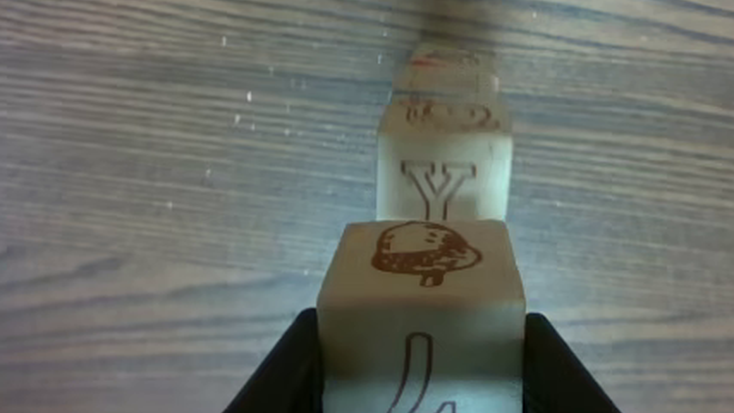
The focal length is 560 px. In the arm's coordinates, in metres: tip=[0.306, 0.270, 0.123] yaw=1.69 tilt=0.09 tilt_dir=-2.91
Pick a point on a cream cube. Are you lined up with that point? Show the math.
Cream cube: at (418, 286)
Going straight down, the gripper lands at: (440, 342)
Gap right in the image ≈ -0.003 m
Gap up in the image ≈ 0.015 m
Image right, in the arm's axes = (cos(yaw), sin(yaw)) = (cos(1.69), sin(1.69)) = (-0.119, 0.993)
Image up, in the arm's axes = (-sin(yaw), cos(yaw)) = (-0.993, -0.119)
Move = gap right × image right + gap up × image up = -0.003 × (-0.119, 0.993) + 0.015 × (-0.993, -0.119) = (-0.015, -0.005) m
New position = tip + move = (0.306, 0.270) + (-0.015, -0.005) = (0.291, 0.265) m
Distance to move = √((-0.015)² + (-0.005)²) = 0.016 m
Lined up (within 0.02 m)? 0.016 < 0.02, so yes
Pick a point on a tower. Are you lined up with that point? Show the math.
Tower: at (446, 166)
Going straight down, the gripper lands at: (440, 342)
Gap right in the image ≈ 0.000 m
Gap up in the image ≈ 0.016 m
Image right, in the arm's axes = (cos(yaw), sin(yaw)) = (cos(1.69), sin(1.69)) = (-0.119, 0.993)
Image up, in the arm's axes = (-sin(yaw), cos(yaw)) = (-0.993, -0.119)
Move = gap right × image right + gap up × image up = 0.000 × (-0.119, 0.993) + 0.016 × (-0.993, -0.119) = (-0.016, -0.002) m
New position = tip + move = (0.306, 0.270) + (-0.016, -0.002) = (0.290, 0.268) m
Distance to move = √((-0.016)² + (-0.002)²) = 0.016 m
Lined up (within 0.02 m)? 0.016 < 0.02, so yes
